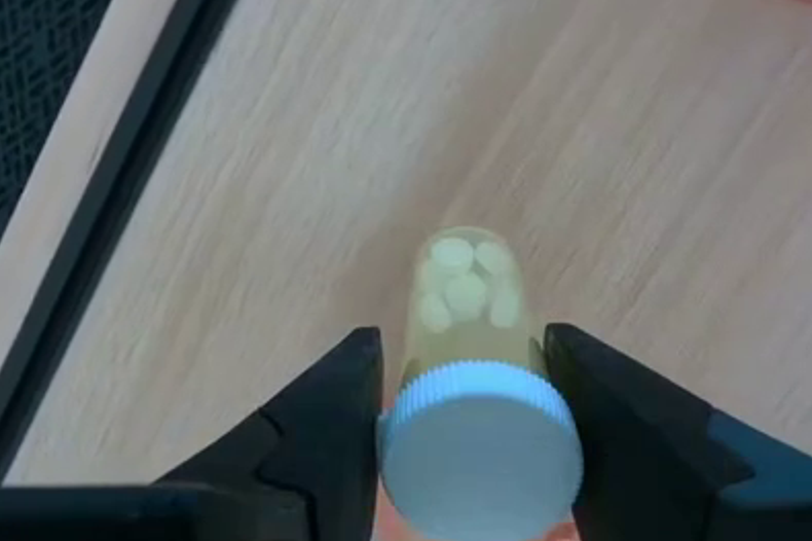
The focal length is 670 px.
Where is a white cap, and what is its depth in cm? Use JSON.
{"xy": [480, 430], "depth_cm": 7.8}
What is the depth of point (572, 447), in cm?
7.8
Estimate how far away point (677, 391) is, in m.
0.079
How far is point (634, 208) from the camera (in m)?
0.147
